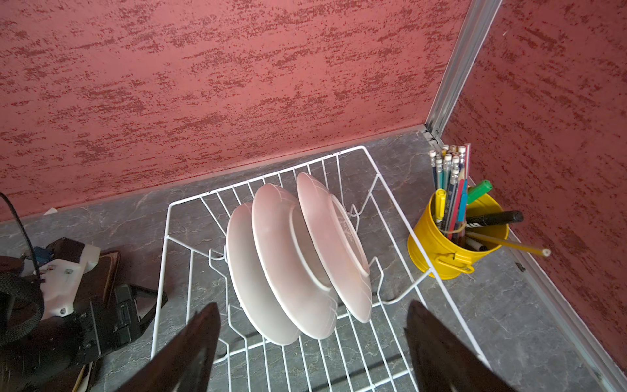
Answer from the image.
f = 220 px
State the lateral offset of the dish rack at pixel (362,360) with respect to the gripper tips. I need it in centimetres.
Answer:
7.5cm to the right
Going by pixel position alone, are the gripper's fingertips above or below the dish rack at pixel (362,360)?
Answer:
above
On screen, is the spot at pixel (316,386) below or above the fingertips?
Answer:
below
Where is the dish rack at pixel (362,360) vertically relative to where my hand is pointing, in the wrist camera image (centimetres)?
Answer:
24.6cm down
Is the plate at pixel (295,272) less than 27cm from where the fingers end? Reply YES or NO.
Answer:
YES
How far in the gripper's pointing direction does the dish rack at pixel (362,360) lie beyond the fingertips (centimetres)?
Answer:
roughly 11.1cm
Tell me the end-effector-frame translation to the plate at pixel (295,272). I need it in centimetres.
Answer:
1.3cm to the left, then 8.9cm down, then 10.9cm forward
